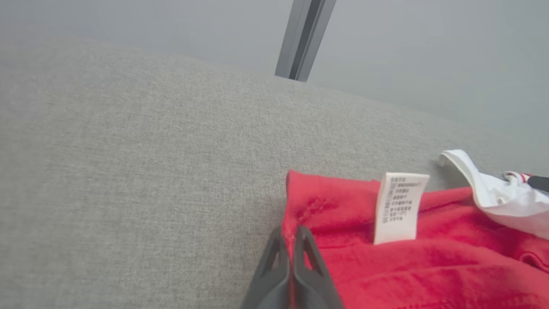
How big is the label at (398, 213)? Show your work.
Actual size ≈ 3.1 cm
Endpoints: (394, 241), (406, 173)
Apparent size = √((406 − 394)² + (241 − 173)²) = 69 px
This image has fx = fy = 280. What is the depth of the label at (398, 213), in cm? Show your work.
Depth = focal length × actual size / apparent size = 280 × 3.1 / 69 = 12.6 cm
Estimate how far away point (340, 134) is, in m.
0.226
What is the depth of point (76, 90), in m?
0.169
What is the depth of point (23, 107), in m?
0.145
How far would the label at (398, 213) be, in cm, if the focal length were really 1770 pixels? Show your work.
Depth = focal length × actual size / apparent size = 1770 × 3.1 / 69 = 79.5 cm
